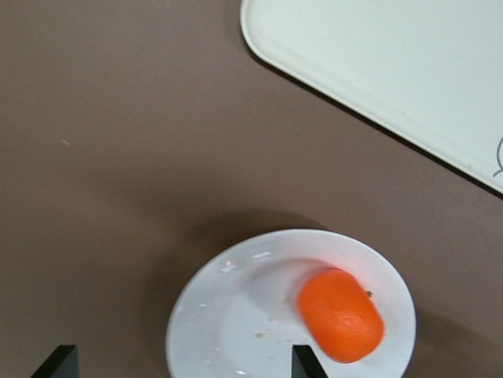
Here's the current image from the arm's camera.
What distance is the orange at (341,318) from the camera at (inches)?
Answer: 11 in
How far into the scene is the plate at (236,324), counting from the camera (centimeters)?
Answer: 33 cm
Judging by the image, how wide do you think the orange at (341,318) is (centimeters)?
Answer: 6 cm
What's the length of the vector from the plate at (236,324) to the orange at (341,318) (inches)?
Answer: 4 in
